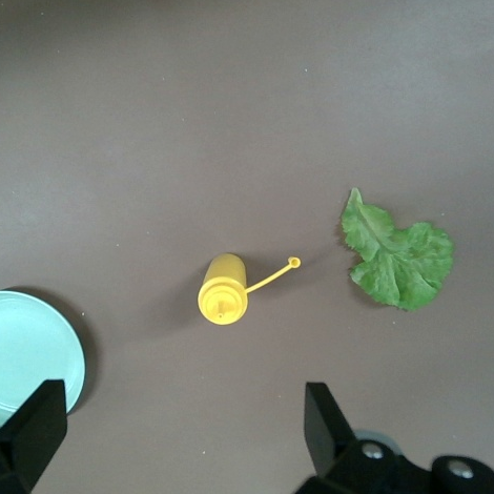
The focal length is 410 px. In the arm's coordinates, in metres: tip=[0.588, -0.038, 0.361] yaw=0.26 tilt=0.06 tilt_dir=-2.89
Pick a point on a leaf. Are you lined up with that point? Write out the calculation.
Leaf: at (398, 258)
Spot straight below the gripper: (216, 276)
Gap right in the image ≈ 0.221 m
Gap up in the image ≈ 0.000 m
Image right, in the arm's axes = (cos(yaw), sin(yaw)) = (cos(0.26), sin(0.26)) = (0.966, 0.257)
Image up, in the arm's axes = (-sin(yaw), cos(yaw)) = (-0.257, 0.966)
Move = gap right * image right + gap up * image up = 0.221 * (0.966, 0.257) + 0.000 * (-0.257, 0.966) = (0.213, 0.057) m
Goal = tip + move = (0.588, -0.038) + (0.213, 0.057) = (0.801, 0.019) m
Distance to move = sqrt(0.213^2 + 0.057^2) = 0.220 m
Lined up (within 0.02 m)? 0.220 >= 0.02, so no
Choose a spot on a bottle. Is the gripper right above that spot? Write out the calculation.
Bottle: at (224, 287)
Spot straight below the gripper: (216, 276)
Gap right in the image ≈ 0.008 m
Gap up in the image ≈ -0.006 m
Image right, in the arm's axes = (cos(yaw), sin(yaw)) = (cos(0.26), sin(0.26)) = (0.966, 0.257)
Image up, in the arm's axes = (-sin(yaw), cos(yaw)) = (-0.257, 0.966)
Move = gap right * image right + gap up * image up = 0.008 * (0.966, 0.257) + (-0.006) * (-0.257, 0.966) = (0.009, -0.004) m
Goal = tip + move = (0.588, -0.038) + (0.009, -0.004) = (0.597, -0.042) m
Distance to move = sqrt(0.009^2 + (-0.004)^2) = 0.010 m
Lined up (within 0.02 m)? 0.010 < 0.02, so yes
